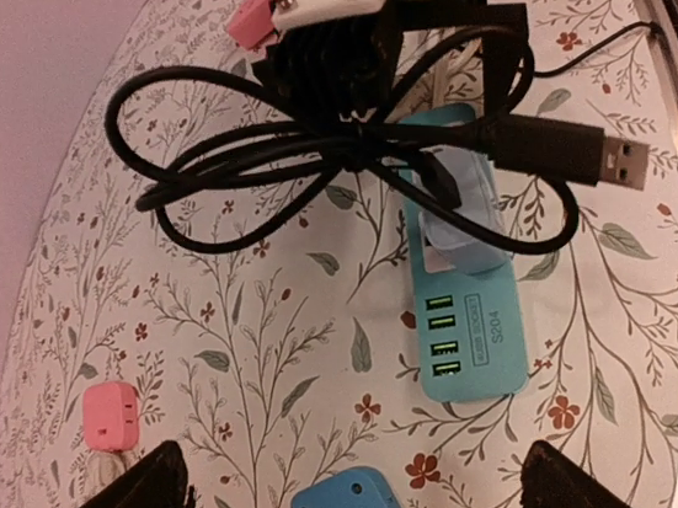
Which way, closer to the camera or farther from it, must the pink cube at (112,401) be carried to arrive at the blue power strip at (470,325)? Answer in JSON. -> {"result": "closer"}
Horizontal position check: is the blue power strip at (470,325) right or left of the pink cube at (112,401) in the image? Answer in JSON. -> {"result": "right"}
